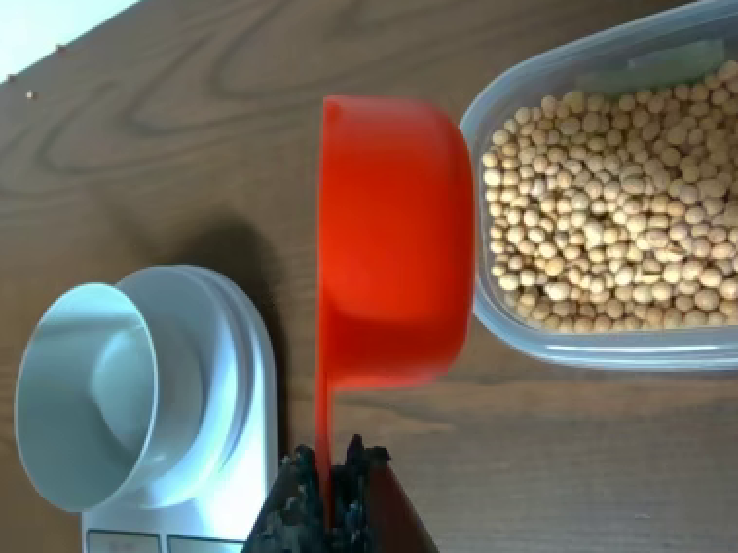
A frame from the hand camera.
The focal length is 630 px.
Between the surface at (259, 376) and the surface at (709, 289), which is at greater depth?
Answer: surface at (259, 376)
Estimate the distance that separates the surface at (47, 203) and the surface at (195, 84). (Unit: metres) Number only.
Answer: 0.177
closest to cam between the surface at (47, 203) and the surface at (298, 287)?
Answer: surface at (298, 287)
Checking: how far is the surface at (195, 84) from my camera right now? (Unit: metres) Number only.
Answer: 0.447
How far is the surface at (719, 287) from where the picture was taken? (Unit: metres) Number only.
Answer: 0.222
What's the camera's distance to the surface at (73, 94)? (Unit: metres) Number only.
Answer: 0.522
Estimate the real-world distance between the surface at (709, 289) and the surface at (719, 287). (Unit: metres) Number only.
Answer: 0.003
